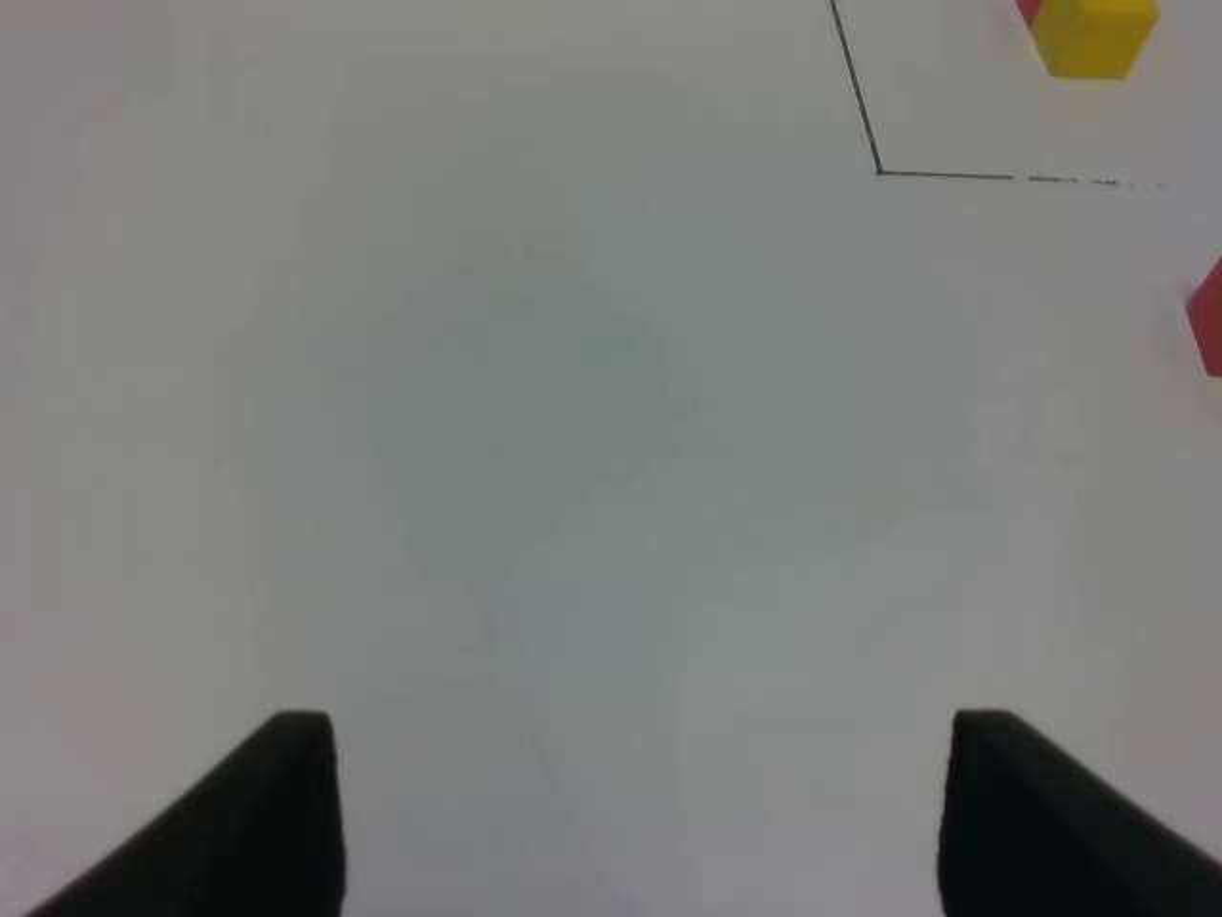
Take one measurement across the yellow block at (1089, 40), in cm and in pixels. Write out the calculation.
Physical size ~ 4.7 cm
Edge pixels: (1035, 40), (1144, 40)
Size in pixels = 1144 - 1035 = 109 px
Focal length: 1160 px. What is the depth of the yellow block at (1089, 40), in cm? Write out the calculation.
Distance = focal length * physical size / size in pixels = 1160 * 4.7 / 109 = 50.0 cm
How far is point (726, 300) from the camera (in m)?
0.428
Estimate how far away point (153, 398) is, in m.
0.384
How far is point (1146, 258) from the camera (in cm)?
45.5
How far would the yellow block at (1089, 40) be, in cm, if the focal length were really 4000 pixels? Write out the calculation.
Distance = focal length * physical size / size in pixels = 4000 * 4.7 / 109 = 172.5 cm
